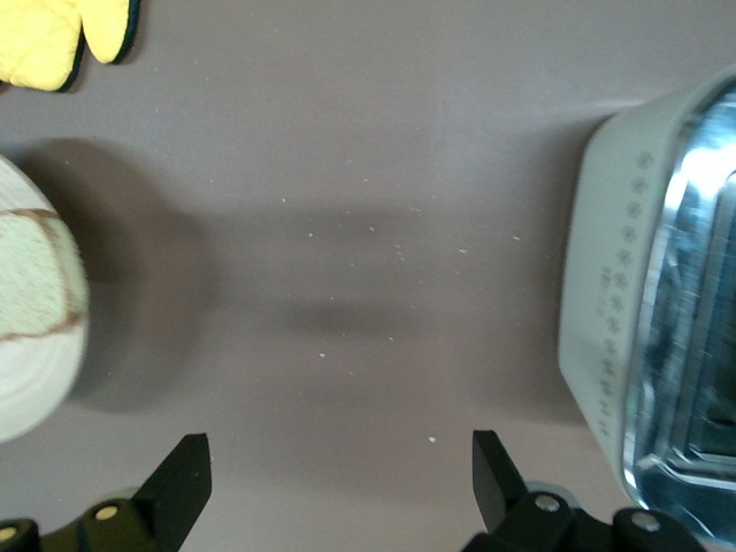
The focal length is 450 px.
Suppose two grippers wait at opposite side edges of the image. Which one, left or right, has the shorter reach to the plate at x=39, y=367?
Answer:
left
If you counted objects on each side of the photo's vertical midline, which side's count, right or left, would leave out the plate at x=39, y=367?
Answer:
right
